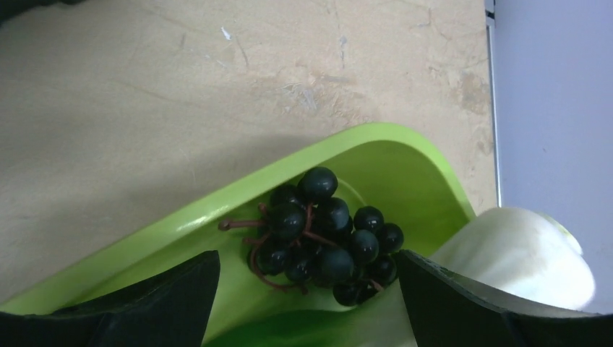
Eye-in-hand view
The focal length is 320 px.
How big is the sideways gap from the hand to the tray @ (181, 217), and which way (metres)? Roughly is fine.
left 0.04m
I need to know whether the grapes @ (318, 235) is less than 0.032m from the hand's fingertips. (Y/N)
N
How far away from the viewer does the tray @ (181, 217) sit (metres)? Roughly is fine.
0.11m
